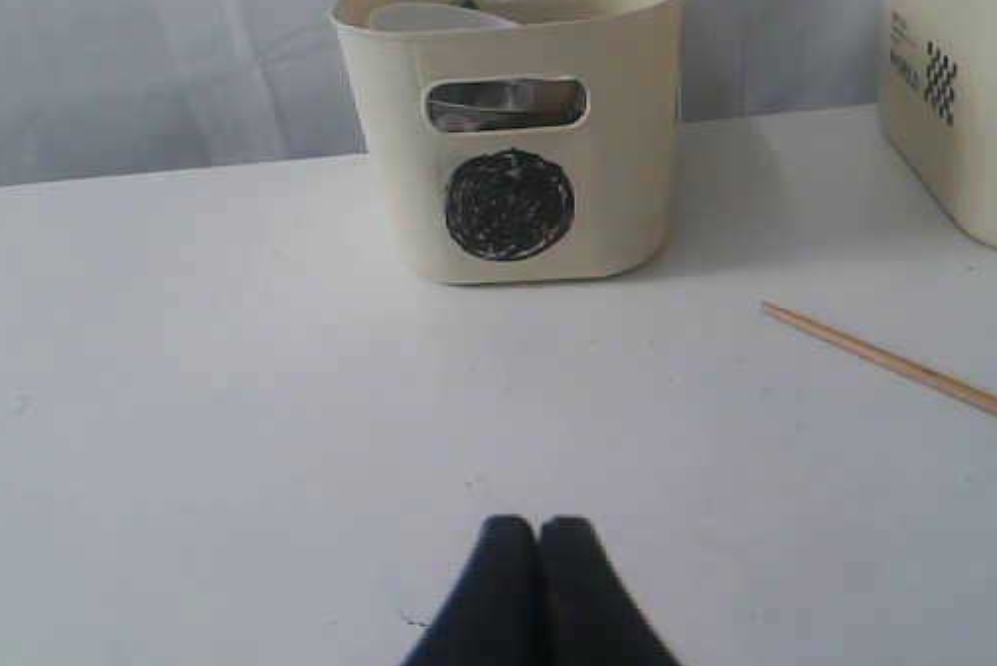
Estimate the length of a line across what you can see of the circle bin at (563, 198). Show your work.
Real size ≈ 15.7 cm
Opposite edges: (358, 111), (675, 91)
Size in the image = √((675 − 358)² + (111 − 91)²) = 318 px
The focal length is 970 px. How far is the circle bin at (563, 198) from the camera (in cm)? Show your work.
Depth = focal length × real size / size in the image = 970 × 15.7 / 318 = 47.9 cm
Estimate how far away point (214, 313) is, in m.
0.537
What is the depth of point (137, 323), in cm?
53.4
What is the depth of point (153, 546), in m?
0.380
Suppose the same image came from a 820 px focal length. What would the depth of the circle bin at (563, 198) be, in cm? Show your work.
Depth = focal length × real size / size in the image = 820 × 15.7 / 318 = 40.5 cm
